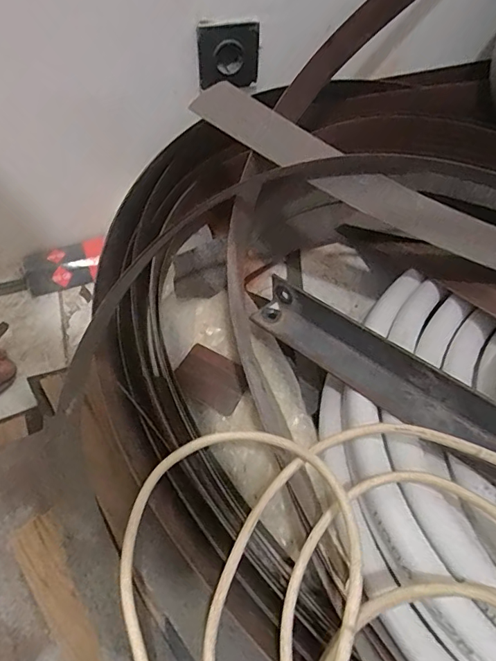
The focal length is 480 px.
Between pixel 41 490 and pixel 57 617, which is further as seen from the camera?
pixel 41 490

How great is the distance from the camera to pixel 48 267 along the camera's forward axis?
81.2 centimetres

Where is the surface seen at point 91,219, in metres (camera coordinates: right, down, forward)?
(-0.264, -0.188, 0.813)

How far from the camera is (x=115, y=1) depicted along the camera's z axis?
62.3 cm

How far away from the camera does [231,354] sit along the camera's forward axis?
64.2 centimetres

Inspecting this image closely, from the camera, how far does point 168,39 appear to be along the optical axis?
0.66 meters

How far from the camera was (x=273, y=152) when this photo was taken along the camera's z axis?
0.56m

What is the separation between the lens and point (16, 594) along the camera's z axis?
18.52 inches

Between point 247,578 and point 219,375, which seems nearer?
point 247,578

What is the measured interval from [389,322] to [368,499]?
305mm

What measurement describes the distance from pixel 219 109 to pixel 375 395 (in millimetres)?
372

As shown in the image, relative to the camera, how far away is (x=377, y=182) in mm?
588

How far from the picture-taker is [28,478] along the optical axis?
55.8cm

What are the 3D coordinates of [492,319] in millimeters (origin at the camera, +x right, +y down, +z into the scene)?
(292, -14, 573)

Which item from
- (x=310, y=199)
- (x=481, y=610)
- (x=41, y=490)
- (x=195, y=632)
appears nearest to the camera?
(x=481, y=610)

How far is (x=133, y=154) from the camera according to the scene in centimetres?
73.1

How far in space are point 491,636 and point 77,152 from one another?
0.79 meters

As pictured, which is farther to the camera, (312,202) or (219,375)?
(312,202)

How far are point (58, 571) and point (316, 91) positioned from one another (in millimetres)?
740

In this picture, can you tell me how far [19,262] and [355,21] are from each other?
654 millimetres

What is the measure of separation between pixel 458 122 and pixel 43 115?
59.8cm

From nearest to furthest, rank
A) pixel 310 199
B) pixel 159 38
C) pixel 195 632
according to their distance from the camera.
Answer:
pixel 195 632, pixel 159 38, pixel 310 199

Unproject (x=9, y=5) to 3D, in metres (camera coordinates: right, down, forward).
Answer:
(-0.298, -0.407, 0.601)
